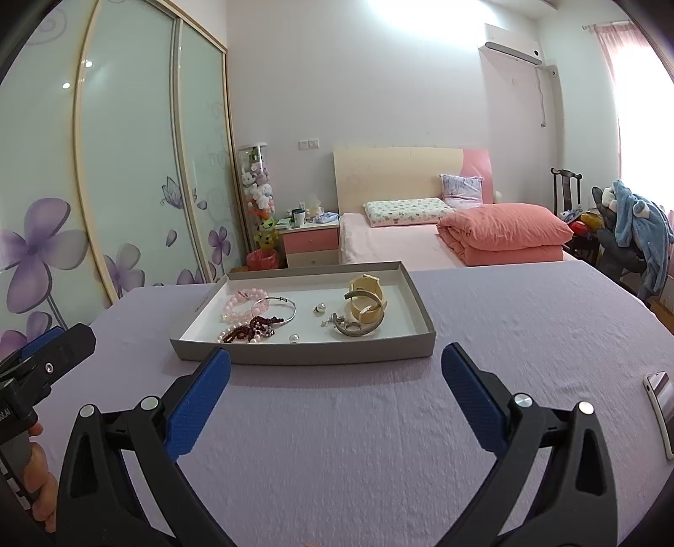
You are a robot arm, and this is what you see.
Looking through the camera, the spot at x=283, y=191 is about 2.20 meters away.
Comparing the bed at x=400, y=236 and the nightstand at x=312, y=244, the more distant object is the nightstand.
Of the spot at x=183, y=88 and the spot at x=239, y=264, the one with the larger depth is the spot at x=239, y=264.
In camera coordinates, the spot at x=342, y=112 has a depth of 1.92 meters.
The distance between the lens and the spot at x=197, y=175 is 1.47 meters.
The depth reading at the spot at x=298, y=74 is 1.77 meters.
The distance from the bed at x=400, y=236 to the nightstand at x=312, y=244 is 0.73 meters.
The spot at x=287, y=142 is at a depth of 2.02 meters.
